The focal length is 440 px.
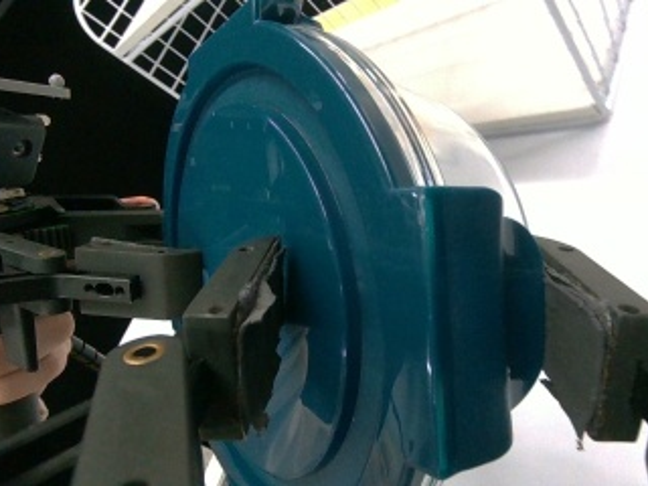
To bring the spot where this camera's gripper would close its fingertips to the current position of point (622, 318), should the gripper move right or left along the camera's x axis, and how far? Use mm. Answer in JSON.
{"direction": "right", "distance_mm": 27}

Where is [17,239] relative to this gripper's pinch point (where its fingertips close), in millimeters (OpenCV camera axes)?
(-128, -8, 56)

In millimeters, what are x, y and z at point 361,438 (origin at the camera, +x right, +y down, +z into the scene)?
(8, 39, 88)

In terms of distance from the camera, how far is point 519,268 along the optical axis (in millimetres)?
81

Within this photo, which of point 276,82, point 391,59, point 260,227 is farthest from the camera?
point 391,59

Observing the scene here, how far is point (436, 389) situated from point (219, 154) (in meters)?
0.11

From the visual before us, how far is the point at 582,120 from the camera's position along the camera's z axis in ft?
0.86

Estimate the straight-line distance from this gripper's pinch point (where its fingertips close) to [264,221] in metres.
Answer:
0.04

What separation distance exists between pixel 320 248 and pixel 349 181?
16mm

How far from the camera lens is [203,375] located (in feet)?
0.23

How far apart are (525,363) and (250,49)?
3.75 inches

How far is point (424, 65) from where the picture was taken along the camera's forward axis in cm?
38.8

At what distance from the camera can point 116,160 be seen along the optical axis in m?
1.24

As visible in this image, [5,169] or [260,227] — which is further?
[5,169]

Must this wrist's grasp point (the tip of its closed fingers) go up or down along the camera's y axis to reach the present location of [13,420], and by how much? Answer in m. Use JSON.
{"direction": "down", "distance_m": 0.074}

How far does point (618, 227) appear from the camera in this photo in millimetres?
223

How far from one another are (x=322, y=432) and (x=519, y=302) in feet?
0.17

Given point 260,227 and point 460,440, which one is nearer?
point 460,440

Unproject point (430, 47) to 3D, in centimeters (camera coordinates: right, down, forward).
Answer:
(9.8, -17.8, 39.3)

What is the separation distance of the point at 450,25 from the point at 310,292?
376mm

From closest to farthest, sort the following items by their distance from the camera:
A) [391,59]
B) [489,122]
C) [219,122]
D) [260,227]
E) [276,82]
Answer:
[276,82] → [260,227] → [219,122] → [489,122] → [391,59]

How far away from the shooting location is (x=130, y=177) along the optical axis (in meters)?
1.27

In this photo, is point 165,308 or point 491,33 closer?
point 165,308

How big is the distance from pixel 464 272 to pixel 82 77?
1.34 m

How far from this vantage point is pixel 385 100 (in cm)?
8.1

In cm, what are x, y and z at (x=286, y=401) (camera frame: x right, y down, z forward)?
(-1.0, 4.3, 12.0)

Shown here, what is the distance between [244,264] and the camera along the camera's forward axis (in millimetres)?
88
